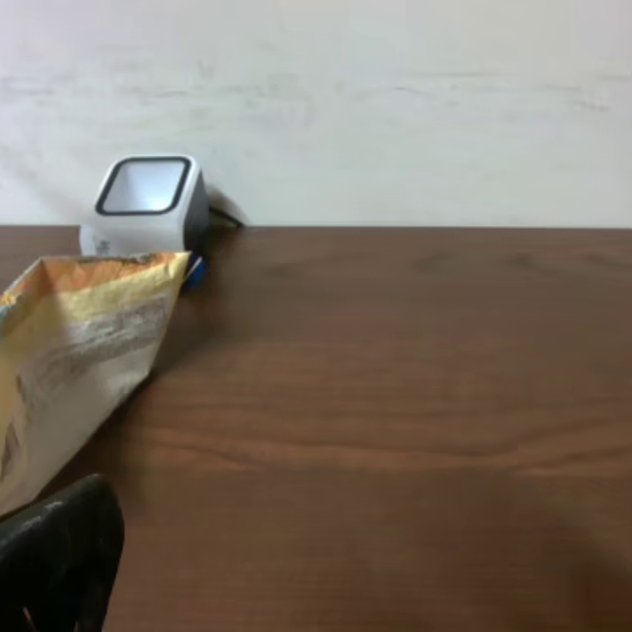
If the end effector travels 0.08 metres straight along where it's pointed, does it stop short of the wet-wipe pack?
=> Yes.
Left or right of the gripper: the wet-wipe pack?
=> Left.
